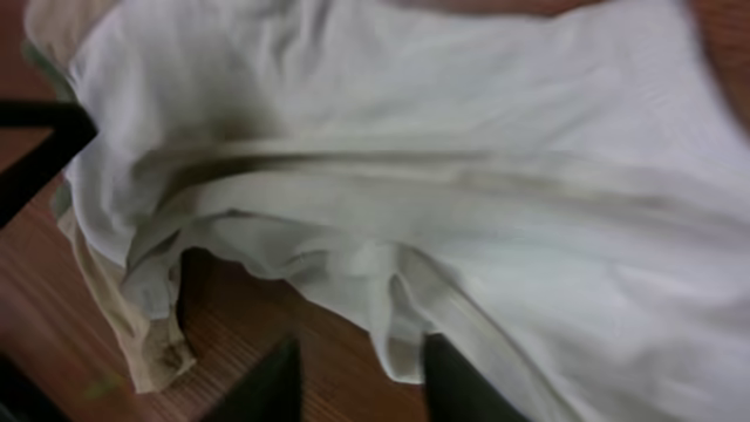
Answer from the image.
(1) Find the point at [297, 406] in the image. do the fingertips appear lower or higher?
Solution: higher
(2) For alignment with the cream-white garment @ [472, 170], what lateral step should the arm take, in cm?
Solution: 3.5 to the right
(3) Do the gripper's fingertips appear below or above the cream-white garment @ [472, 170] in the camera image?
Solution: below
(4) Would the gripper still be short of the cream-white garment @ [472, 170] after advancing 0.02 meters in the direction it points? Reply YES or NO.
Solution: YES
